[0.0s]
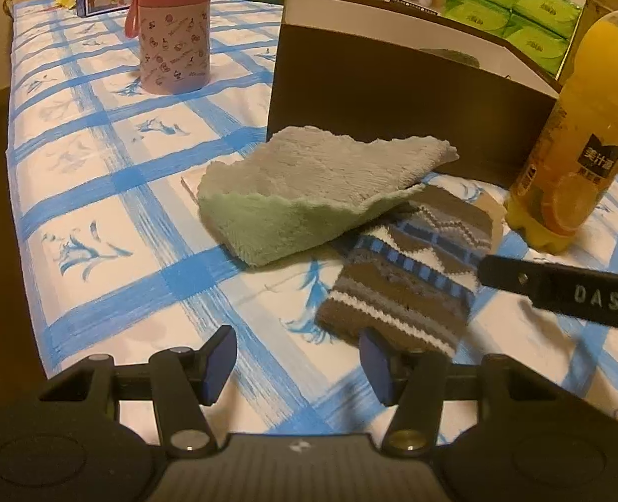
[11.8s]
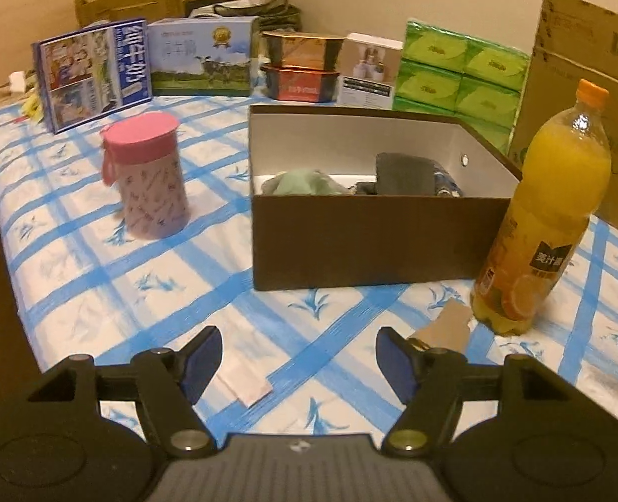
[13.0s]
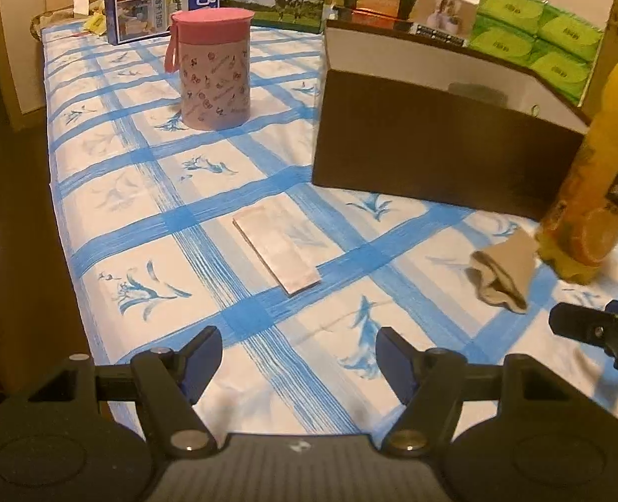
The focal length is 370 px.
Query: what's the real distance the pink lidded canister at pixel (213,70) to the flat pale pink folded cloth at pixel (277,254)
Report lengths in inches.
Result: It comes to 9.1 in.
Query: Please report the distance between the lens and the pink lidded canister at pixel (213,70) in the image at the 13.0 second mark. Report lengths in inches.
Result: Close to 14.4 in.
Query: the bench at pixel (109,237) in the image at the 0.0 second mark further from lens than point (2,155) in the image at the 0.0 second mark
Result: no
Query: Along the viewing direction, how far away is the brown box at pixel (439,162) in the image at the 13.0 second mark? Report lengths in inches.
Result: Estimated at 12.9 in.
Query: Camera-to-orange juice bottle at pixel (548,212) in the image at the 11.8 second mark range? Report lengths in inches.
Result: 11.1 in, roughly.
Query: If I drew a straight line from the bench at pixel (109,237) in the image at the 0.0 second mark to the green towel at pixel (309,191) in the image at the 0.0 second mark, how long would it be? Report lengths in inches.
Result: Looks like 5.6 in.
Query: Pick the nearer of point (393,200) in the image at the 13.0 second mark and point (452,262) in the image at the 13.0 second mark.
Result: point (452,262) in the image at the 13.0 second mark
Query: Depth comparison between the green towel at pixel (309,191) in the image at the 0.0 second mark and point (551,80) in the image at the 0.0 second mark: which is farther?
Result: Point (551,80) in the image at the 0.0 second mark is the farther one.
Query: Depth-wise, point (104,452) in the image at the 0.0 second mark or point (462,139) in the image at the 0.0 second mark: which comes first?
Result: Going with point (104,452) in the image at the 0.0 second mark.
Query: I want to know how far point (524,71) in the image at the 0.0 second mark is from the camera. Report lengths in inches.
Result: Somewhere near 16.4 in.
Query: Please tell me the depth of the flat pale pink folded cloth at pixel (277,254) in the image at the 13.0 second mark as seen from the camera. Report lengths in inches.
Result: I'd say 11.3 in.
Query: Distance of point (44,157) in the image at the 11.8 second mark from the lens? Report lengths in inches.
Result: About 23.1 in from the camera.
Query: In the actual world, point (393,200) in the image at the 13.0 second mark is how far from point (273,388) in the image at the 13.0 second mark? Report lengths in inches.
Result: Estimated: 8.7 in.
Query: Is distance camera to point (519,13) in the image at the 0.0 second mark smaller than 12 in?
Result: no
